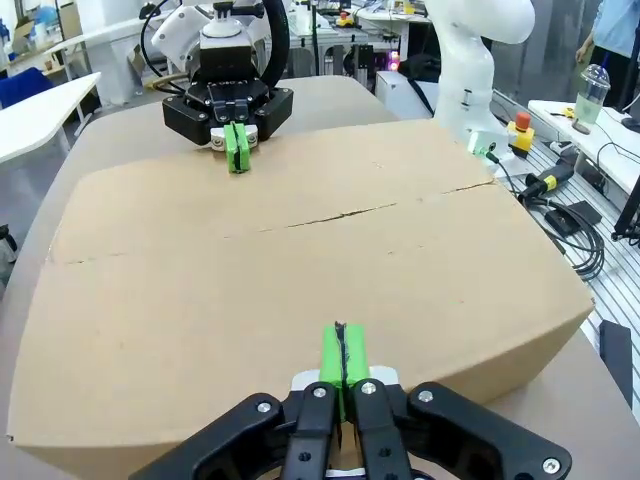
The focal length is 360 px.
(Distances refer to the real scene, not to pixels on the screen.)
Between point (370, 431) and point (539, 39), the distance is 141.6 inches.
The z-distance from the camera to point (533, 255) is 8.3 inches.
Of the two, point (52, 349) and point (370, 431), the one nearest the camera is point (370, 431).
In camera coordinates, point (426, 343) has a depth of 6.8 inches.
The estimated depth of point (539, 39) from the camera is 95.8 inches.
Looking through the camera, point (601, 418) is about 8.4 inches away.
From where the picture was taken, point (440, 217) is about 9.4 inches away.
